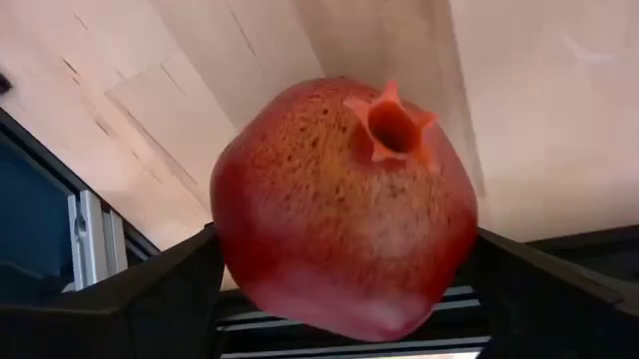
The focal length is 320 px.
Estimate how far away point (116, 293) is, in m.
0.061
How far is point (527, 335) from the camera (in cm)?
7.8
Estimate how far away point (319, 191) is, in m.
0.073
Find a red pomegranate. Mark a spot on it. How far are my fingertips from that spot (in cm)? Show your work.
Where the fingertips would meet: at (347, 236), depth ~ 10.9 cm
Red pomegranate: at (343, 208), depth ~ 7.2 cm
Forward = object depth - fingertip depth = 7.2 - 10.9 = -3.7 cm
Right of the fingertips ~ -0.4 cm
Down from the fingertips ~ -1.2 cm
Straight-line distance = sqrt(forward**2 + right**2 + down**2) = sqrt((-3.7)**2 + (-0.4)**2 + (-1.2)**2) = 3.9 cm
